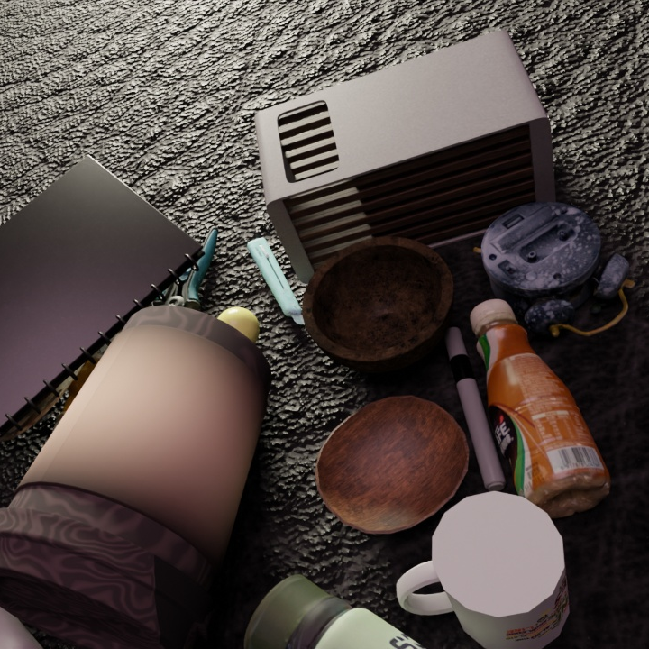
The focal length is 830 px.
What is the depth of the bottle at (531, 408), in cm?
59.3
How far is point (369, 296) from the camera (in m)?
0.650
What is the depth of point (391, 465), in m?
0.604
